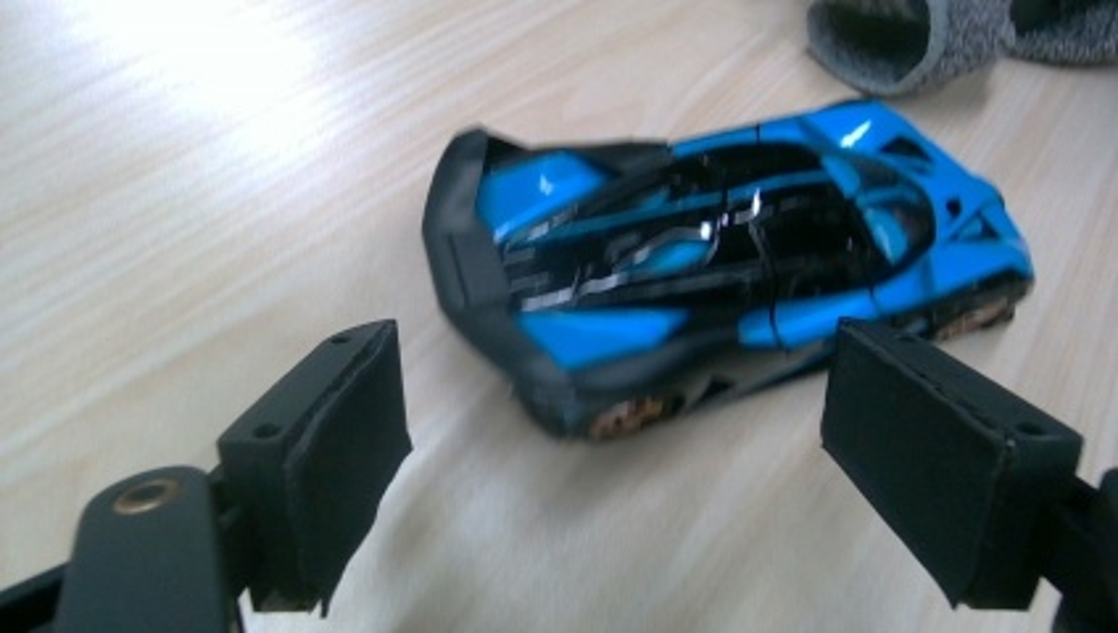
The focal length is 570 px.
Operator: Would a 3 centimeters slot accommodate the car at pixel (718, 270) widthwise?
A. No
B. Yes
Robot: A. No
